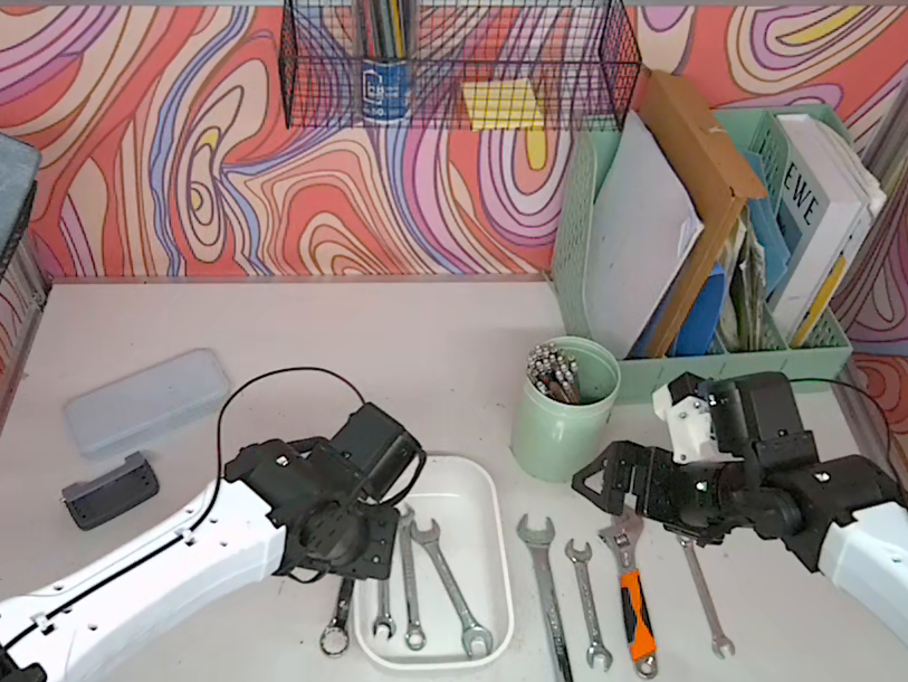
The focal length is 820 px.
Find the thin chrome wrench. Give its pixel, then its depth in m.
(719, 643), 0.881 m
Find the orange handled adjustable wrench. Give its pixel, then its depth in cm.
(636, 608), 89.7 cm
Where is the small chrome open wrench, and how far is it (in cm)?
(599, 653), 87.8 cm
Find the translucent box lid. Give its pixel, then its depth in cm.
(145, 403), 111.7 cm
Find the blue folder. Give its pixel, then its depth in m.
(698, 328), 1.020 m
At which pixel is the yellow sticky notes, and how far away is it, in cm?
(508, 105), 93.3 cm
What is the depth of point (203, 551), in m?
0.52
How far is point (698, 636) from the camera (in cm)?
89.7
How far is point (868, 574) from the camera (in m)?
0.54
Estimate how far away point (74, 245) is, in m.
1.22
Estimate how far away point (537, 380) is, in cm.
90.0
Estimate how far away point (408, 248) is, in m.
1.23
